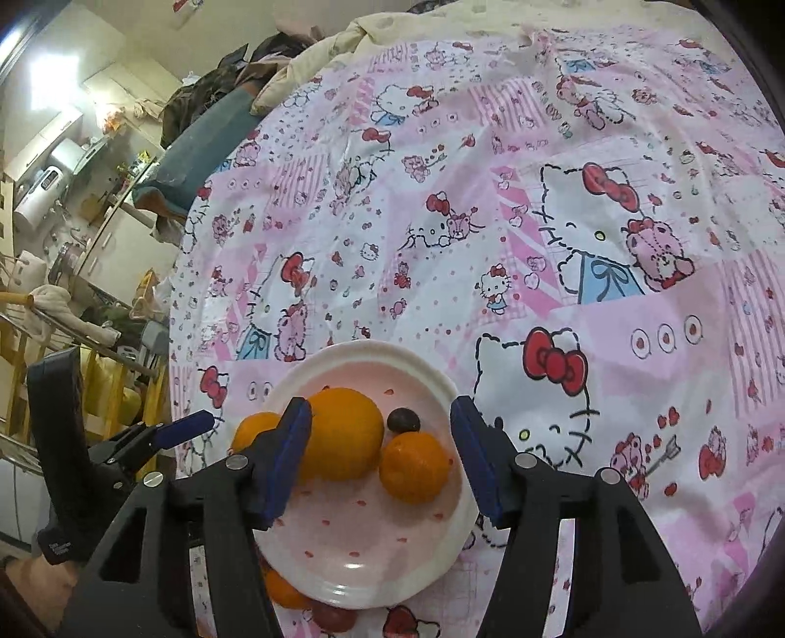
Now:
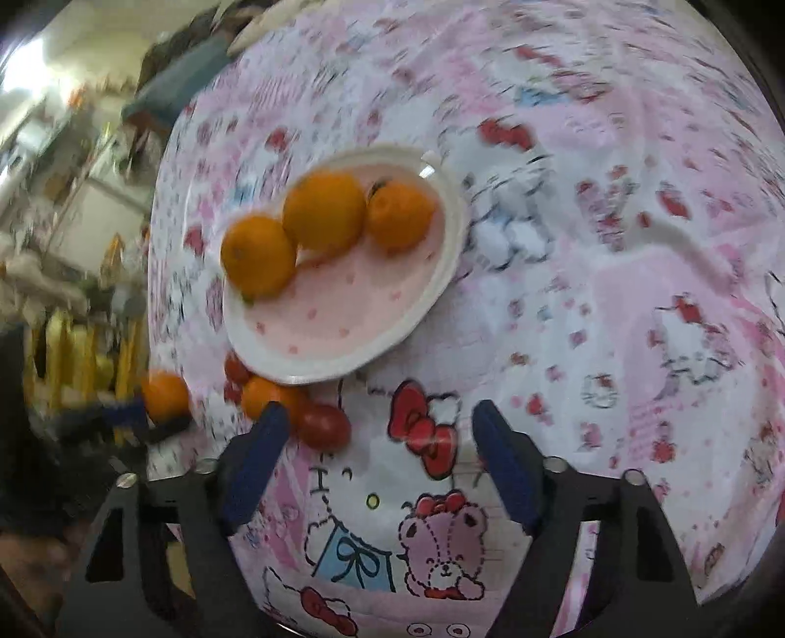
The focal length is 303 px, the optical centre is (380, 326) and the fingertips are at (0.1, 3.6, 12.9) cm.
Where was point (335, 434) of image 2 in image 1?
[342, 622]
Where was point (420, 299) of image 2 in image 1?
[426, 565]
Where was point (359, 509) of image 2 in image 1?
out of view
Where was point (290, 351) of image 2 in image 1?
[305, 554]
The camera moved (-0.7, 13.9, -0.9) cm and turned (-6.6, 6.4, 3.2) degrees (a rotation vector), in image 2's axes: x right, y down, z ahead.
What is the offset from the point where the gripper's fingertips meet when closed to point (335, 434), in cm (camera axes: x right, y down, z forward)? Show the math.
In image 1: (342, 622)
Lens distortion: too large to triangulate
Depth: about 16.1 cm
Right of the camera: about -2.5 cm
Down from the camera: about 6.0 cm
From the fingertips = (right, down, depth) - fingertips = (-2.5, 6.0, 16.1) - (0.1, 3.6, 12.9) = (-2.6, 2.4, 3.2) cm
Between the fingers? no
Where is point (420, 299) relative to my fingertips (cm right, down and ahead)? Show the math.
In image 1: (426, 565)
Lens distortion: too large to triangulate
Depth: about 16.0 cm
Right of the camera = (x - centre x) * depth / focal length = (420 - 380) * 16.0 / 303 = 2.1 cm
Down from the camera = (y - centre y) * depth / focal length = (299 - 326) * 16.0 / 303 = -1.4 cm
From the fingertips = (right, down, depth) - fingertips = (2.1, -1.4, 16.0) - (0.1, 3.6, 12.9) = (2.0, -5.0, 3.1) cm
Between the fingers? no
